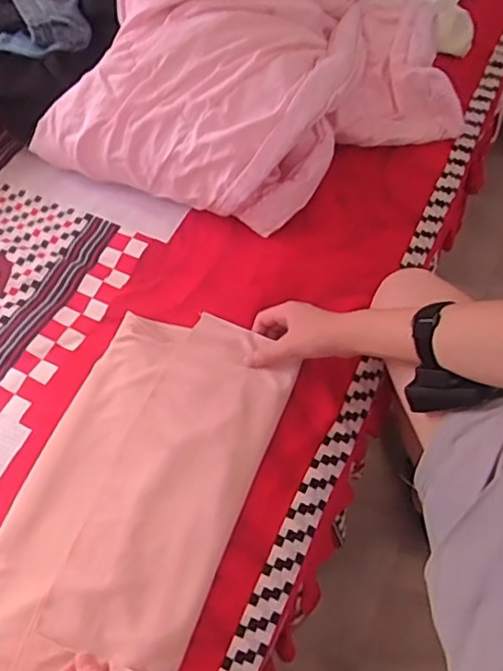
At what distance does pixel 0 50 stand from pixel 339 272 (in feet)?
1.945

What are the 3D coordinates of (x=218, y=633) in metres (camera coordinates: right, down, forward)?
(-0.032, 0.292, 0.601)

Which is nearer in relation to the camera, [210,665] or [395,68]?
[210,665]

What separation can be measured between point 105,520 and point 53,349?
0.226 meters

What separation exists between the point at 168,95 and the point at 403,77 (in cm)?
37.2

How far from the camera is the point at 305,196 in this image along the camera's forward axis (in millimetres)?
786

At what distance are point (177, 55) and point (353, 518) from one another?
2.624 feet

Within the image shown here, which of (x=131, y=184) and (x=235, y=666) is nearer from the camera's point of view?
(x=235, y=666)

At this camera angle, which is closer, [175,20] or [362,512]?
[175,20]

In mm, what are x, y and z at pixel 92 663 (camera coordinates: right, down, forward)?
(-133, 273, 506)

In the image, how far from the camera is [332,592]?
1.029 m

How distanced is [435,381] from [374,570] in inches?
23.33

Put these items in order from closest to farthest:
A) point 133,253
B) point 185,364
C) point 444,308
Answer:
point 444,308 < point 185,364 < point 133,253

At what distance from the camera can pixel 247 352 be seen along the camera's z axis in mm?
731

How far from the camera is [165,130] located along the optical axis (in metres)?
0.757

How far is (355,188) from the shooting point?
85.5cm

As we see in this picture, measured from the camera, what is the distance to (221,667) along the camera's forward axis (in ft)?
1.940

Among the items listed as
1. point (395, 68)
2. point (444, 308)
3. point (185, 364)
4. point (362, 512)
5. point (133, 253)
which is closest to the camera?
point (444, 308)

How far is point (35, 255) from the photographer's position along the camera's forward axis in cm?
81.2

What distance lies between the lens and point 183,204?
83.5 centimetres

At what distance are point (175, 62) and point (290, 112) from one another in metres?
0.158

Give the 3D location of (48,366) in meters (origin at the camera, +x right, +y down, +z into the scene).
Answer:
(-0.243, 0.037, 0.720)

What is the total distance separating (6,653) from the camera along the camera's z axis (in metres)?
0.542
